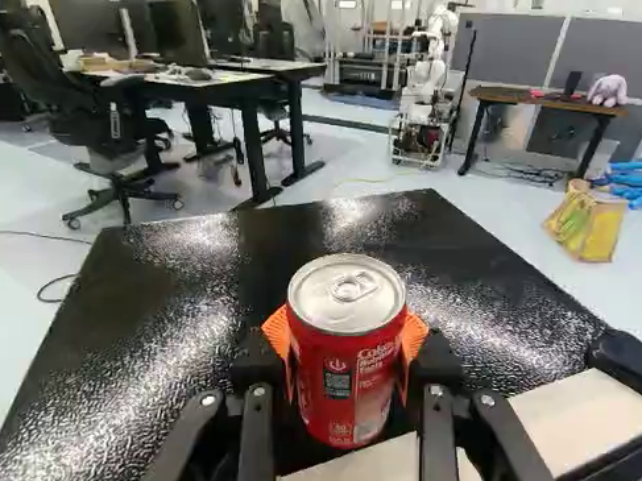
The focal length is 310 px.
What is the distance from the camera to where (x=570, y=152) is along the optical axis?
268.0 cm

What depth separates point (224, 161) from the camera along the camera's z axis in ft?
9.808

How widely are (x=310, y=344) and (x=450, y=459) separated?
68 mm

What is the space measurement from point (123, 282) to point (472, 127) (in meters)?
3.288

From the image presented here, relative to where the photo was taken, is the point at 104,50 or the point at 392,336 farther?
the point at 104,50

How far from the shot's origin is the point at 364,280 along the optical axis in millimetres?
156

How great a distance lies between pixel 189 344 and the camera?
26.1 cm

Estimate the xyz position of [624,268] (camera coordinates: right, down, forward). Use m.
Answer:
(1.684, 0.151, 1.595)

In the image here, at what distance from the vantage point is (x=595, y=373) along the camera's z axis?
0.217m

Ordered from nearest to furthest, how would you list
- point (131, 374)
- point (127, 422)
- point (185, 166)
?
1. point (127, 422)
2. point (131, 374)
3. point (185, 166)

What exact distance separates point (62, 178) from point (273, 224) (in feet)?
9.677

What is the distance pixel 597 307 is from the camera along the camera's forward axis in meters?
1.356

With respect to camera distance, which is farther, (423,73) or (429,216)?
(423,73)

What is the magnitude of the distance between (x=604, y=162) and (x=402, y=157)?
1.682 m

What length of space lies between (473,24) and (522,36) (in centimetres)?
42.0

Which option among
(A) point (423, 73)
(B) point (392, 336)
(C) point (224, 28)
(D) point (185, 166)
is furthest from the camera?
(D) point (185, 166)

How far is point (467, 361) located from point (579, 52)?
3.434m

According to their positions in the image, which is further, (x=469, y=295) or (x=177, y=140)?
(x=177, y=140)

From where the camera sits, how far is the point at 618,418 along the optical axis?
0.614 feet

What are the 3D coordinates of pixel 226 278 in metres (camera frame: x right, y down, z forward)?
(-0.097, 0.041, 0.332)

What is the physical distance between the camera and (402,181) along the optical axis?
2.624 m

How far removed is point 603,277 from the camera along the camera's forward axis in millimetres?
1533

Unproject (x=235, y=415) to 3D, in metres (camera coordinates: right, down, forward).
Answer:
(-0.033, 0.068, 0.120)
